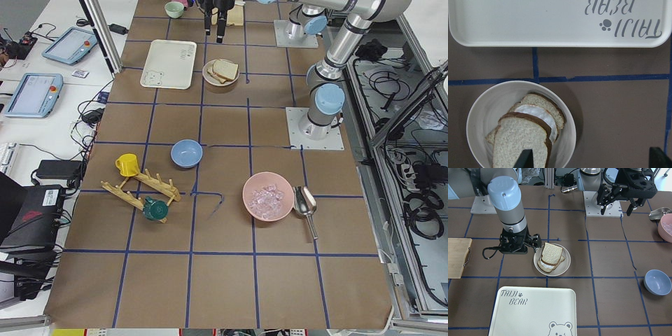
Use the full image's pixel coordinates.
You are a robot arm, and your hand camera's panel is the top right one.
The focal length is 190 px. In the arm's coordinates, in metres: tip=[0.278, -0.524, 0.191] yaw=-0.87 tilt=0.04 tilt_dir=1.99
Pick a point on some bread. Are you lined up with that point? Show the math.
Bread: at (518, 143)
Going straight down, the gripper lands at: (586, 104)
Offset right in the picture ≈ -0.119 m
Offset up in the picture ≈ -0.057 m
Picture right, in the arm's axes = (cos(yaw), sin(yaw)) = (cos(-0.87), sin(-0.87)) = (0.645, -0.764)
Picture up, in the arm's axes = (-sin(yaw), cos(yaw)) = (0.764, 0.645)
Move = offset right × picture right + offset up × picture up = -0.119 × (0.645, -0.764) + (-0.057) × (0.764, 0.645) = (-0.120, 0.054) m
New position = tip + move = (0.278, -0.524) + (-0.120, 0.054) = (0.158, -0.470) m
Length of the move = √((-0.120)² + 0.054²) = 0.132 m
Lined up (within 0.02 m)? 0.132 ≥ 0.02, so no
